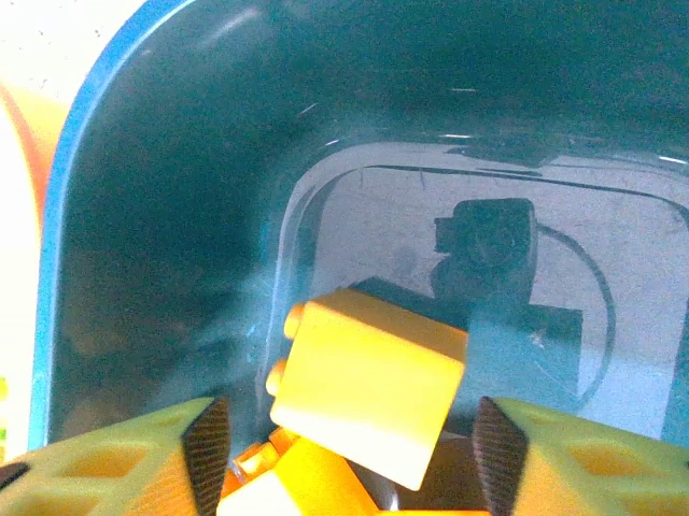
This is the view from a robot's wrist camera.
the surface at (610, 458) depth (from camera): 6.9 cm
pixel of the yellow brick: (366, 387)
distance from camera to the surface at (482, 298): 11.6 cm
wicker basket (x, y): no wicker basket in this image
